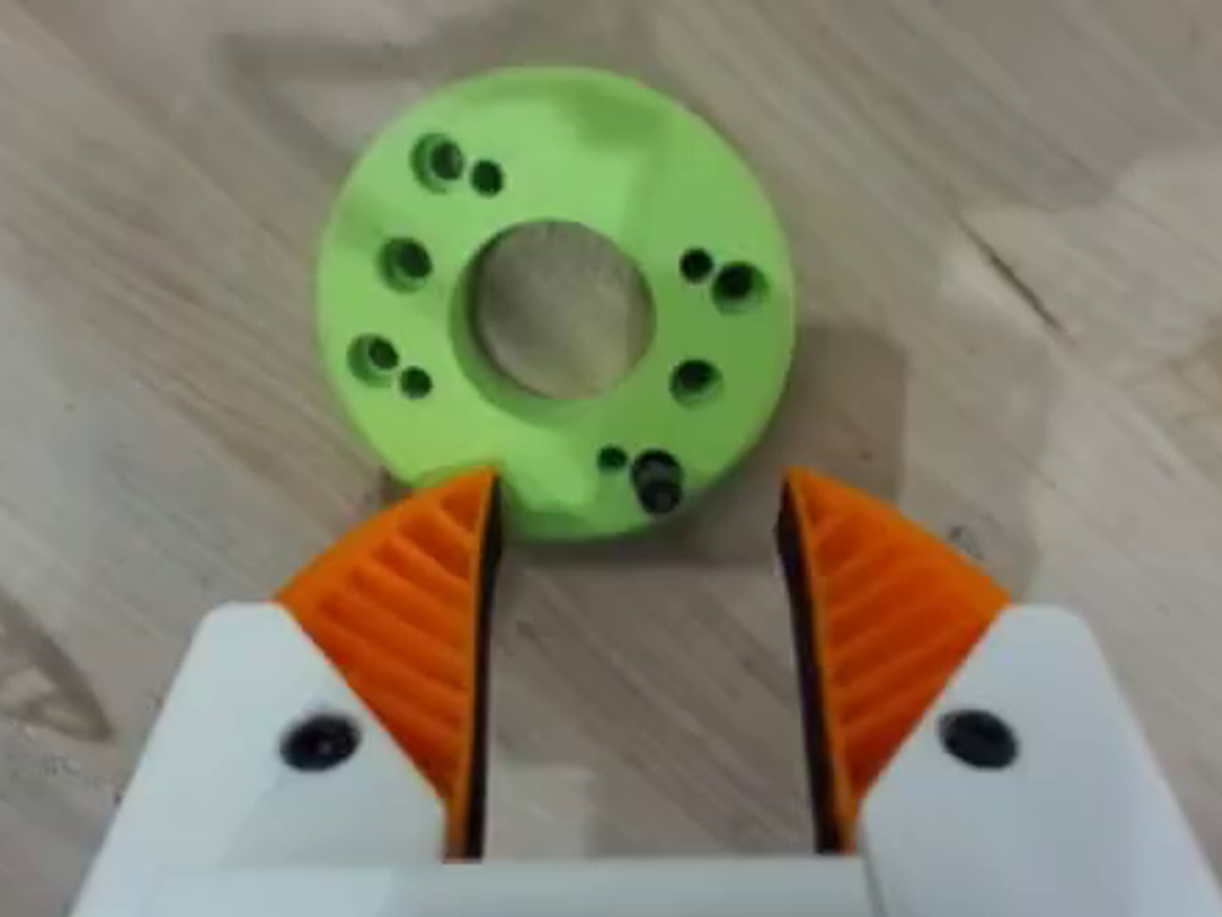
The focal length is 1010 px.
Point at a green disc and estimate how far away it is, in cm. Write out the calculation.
Pixel: (536, 142)
Edge pixels: (339, 195), (777, 403)
Size in pixels = √((777 - 339)² + (403 - 195)²) = 485 px
Actual size ≈ 8.7 cm
Depth = focal length × actual size / size in pixels = 1010 × 8.7 / 485 = 18.1 cm
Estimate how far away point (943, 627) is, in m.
0.163
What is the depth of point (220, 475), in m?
0.219
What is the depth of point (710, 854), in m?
0.246
